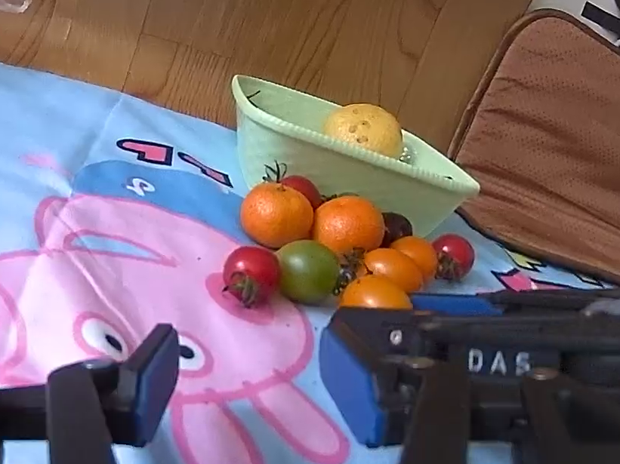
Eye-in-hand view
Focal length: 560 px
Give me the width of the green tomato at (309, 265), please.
Approx. 2.7 centimeters
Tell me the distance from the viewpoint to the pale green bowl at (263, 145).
Approx. 33.6 centimeters
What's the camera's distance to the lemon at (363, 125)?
Approx. 43.8 centimeters
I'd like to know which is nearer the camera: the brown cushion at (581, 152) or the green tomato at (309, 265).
The green tomato
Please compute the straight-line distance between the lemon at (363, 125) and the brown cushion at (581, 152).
Approx. 31.0 centimeters
